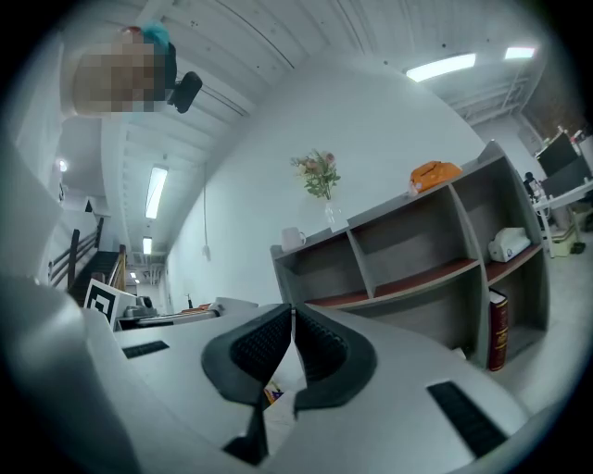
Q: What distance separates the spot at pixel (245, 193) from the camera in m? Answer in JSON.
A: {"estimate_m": 0.95}
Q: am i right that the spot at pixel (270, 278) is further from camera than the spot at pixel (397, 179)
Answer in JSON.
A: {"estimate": true}
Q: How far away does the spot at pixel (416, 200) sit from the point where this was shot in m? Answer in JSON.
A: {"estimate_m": 0.30}
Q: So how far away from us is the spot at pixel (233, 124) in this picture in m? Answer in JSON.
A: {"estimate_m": 1.36}
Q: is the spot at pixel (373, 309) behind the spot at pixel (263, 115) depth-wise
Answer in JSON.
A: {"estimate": false}
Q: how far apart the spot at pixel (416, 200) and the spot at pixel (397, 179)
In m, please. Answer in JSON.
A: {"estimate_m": 0.19}
